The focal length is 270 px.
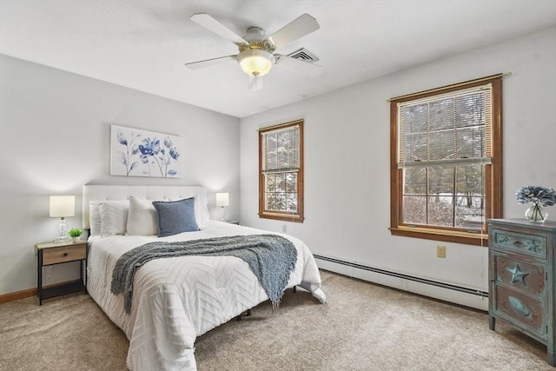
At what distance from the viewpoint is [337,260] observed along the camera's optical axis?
366 cm

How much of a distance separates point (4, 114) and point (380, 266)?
4.42 meters

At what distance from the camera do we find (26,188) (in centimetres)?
289

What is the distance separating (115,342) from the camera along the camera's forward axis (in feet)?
6.70

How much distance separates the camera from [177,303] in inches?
66.6

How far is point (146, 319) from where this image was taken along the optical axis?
5.34 ft

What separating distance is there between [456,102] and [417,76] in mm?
506

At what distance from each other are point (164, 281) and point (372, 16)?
2.49 meters

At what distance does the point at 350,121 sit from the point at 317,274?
2002mm

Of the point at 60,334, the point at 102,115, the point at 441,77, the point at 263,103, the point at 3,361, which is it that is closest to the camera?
the point at 3,361

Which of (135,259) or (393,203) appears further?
(393,203)

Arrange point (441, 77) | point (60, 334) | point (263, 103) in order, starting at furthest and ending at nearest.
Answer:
point (263, 103) > point (441, 77) > point (60, 334)

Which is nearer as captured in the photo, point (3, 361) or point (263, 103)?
point (3, 361)

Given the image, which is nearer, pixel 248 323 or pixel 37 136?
pixel 248 323

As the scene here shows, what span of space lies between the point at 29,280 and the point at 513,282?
459 cm

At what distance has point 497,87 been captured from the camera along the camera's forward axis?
2496 millimetres

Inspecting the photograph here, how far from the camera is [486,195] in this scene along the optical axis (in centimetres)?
258

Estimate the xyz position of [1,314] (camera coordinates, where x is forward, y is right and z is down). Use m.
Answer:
(2.47, -2.55, 1.19)

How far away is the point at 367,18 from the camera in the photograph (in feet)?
7.08

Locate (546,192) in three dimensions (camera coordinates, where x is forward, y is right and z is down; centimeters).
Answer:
(199, 198, 5)

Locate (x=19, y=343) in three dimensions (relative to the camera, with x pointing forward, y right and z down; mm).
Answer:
(2027, -1951, 1194)

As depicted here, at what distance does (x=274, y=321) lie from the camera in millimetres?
2373

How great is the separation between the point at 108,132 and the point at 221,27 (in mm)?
2439
